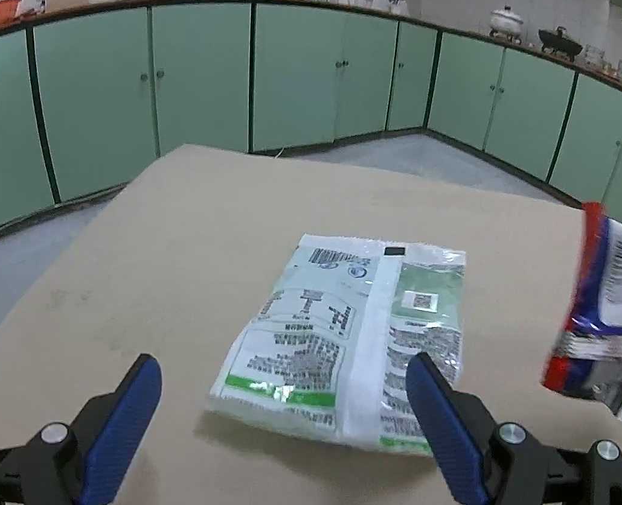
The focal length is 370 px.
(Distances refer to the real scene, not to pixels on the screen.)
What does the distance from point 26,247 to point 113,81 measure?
2.242 feet

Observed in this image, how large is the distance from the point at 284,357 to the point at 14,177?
138.4cm

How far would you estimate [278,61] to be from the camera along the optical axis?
146.8 cm

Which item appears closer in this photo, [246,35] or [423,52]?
[246,35]

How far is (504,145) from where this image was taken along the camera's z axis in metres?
1.975

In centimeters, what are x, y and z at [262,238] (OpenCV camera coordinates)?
(-3.7, -1.1, 28.1)

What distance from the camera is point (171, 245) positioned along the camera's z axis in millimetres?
264

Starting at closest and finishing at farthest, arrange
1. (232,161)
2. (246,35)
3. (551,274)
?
1. (551,274)
2. (232,161)
3. (246,35)

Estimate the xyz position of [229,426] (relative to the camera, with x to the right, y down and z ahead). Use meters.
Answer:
(-0.036, 0.079, 0.153)

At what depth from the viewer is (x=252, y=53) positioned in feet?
4.532

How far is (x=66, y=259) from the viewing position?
0.778ft

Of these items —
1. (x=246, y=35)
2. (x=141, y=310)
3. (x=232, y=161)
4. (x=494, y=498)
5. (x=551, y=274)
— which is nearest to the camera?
(x=494, y=498)

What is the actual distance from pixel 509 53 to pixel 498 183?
31.33 inches

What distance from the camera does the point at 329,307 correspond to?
185 mm

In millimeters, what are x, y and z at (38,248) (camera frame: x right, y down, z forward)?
(-962, -22, 1061)

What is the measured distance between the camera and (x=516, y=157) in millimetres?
1939

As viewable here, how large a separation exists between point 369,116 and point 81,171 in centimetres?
151.3

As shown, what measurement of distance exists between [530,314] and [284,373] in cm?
18.7

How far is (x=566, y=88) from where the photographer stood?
4.995 ft

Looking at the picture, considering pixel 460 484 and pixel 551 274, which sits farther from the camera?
pixel 551 274

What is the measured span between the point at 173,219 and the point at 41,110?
3.777ft

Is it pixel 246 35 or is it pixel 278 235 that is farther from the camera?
pixel 246 35

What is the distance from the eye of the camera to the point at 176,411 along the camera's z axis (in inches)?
6.11
